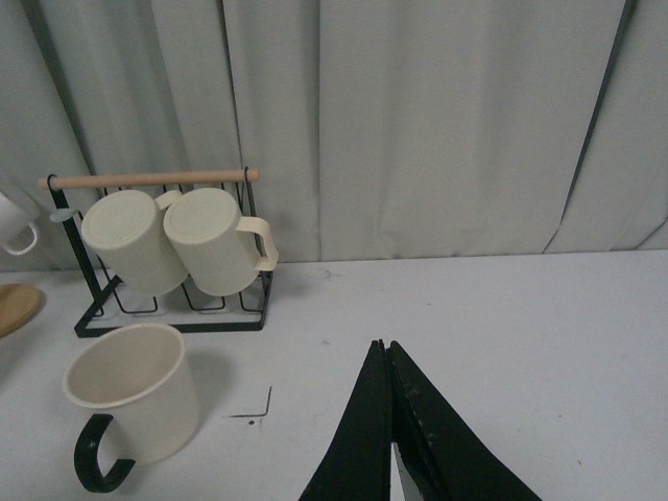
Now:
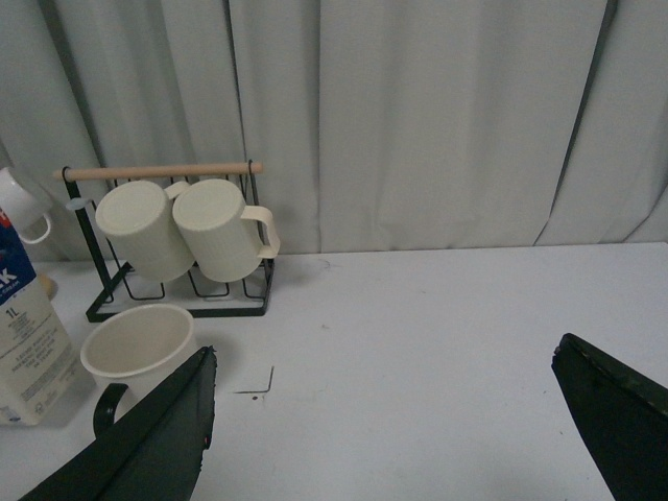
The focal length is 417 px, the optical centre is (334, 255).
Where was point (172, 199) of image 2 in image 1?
[163, 210]
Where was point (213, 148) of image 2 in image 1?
[207, 154]
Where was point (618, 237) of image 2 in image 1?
[632, 244]
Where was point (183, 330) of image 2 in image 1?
[173, 352]
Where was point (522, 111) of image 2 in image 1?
[533, 114]
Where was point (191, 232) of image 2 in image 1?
[183, 245]
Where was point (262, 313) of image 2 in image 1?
[260, 328]
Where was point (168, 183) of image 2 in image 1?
[160, 191]
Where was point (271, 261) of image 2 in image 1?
[269, 272]
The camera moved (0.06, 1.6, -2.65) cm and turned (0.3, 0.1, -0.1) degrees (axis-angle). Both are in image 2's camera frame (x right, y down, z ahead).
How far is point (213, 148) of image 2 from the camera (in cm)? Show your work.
Match in image 1: (207, 154)
Lens distortion: small
Without the rotation = (207, 154) rotated by (-0.3, -0.1, 0.1) degrees = (207, 156)
Shift in y = 156 - 148 = 8 px, too small to triangulate
Depth by eye ≈ 53.5 cm
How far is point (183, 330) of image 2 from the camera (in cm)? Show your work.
Match in image 1: (173, 352)
Lens distortion: small
Without the rotation = (173, 352) rotated by (-0.3, -0.1, 0.1) degrees = (172, 354)
Shift in y = 354 - 330 = 24 px
Pixels from centre = 354 - 255 = 99 px
Depth = (focal length × move down - pixels from centre × move ahead) / shift = (417 × 1.6 - 99 × (-2.65)) / 24 = (667.2 - (-262.35)) / 24 = 929.55 / 24 = 38.7 cm
